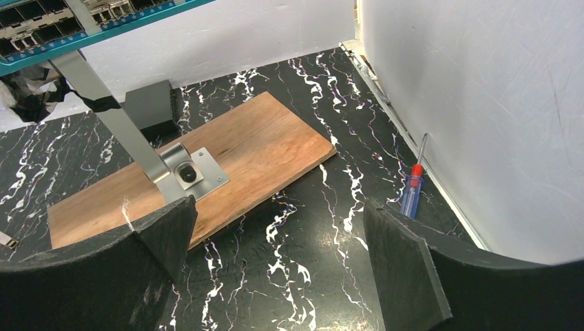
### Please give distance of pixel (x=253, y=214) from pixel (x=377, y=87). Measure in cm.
35.7 cm

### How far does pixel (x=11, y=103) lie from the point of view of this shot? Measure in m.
0.295 m

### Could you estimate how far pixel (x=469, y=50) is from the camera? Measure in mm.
325 mm

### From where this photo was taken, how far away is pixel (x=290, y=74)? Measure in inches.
26.3 in

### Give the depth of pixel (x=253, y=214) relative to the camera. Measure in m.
0.445 m

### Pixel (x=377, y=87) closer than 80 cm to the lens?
yes

